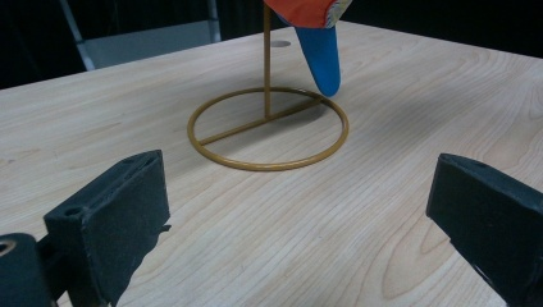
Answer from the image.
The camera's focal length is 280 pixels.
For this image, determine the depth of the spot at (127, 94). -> Roughly 13.7 inches from the viewpoint.
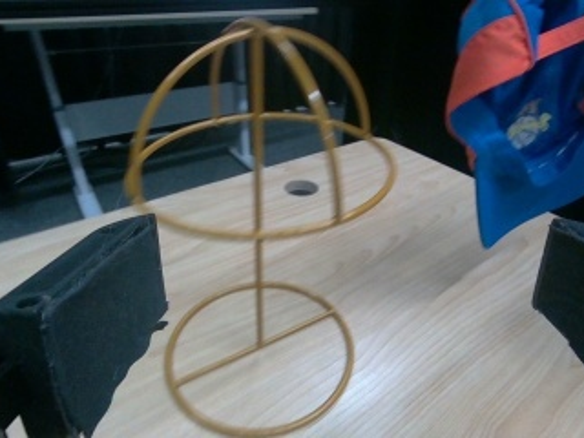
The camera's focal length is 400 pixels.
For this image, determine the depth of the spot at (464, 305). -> Roughly 15.3 inches from the viewpoint.
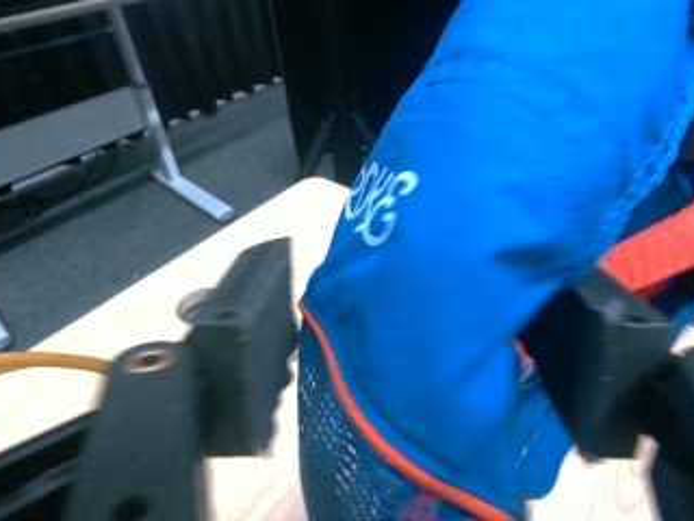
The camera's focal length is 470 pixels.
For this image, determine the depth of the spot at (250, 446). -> Roughly 3.6 inches from the viewpoint.
